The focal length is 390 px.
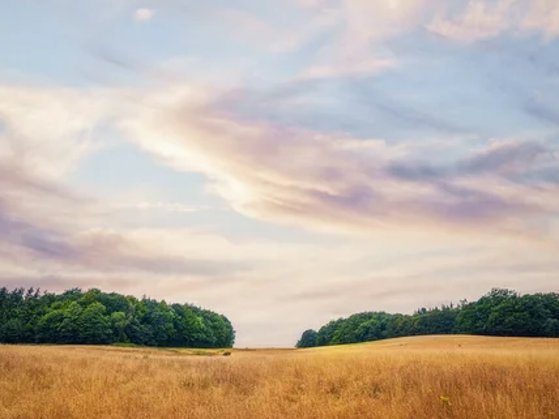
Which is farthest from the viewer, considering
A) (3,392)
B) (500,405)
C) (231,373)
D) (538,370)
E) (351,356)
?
(351,356)

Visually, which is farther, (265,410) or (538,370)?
(538,370)

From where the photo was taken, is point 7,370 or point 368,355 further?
point 368,355

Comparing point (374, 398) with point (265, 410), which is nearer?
point (265, 410)

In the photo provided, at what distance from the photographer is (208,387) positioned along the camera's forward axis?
14666 mm

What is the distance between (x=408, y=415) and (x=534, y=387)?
4972 millimetres

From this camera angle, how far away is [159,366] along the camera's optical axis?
24.2 metres

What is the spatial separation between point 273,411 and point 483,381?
774cm

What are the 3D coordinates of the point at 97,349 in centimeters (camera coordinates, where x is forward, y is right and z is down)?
(4851, -2207, 1685)

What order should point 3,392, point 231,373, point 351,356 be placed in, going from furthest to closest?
point 351,356 → point 231,373 → point 3,392

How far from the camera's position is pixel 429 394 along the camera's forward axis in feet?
38.1

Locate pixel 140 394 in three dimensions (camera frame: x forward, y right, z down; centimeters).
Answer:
(1181, -408, 541)

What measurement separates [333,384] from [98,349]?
140 feet

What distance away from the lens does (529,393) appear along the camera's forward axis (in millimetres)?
10999

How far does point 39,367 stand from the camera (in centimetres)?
1723

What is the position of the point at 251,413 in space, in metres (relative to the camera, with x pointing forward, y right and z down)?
(9.17, -0.64, 4.60)

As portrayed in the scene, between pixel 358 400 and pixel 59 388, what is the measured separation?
9196 millimetres

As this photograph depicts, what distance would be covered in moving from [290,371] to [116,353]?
2871 centimetres

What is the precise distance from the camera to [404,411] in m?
9.52

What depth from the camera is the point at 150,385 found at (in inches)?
554

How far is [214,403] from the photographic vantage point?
34.4 feet

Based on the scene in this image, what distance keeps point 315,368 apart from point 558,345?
32646 mm

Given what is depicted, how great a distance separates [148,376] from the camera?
17.5 metres
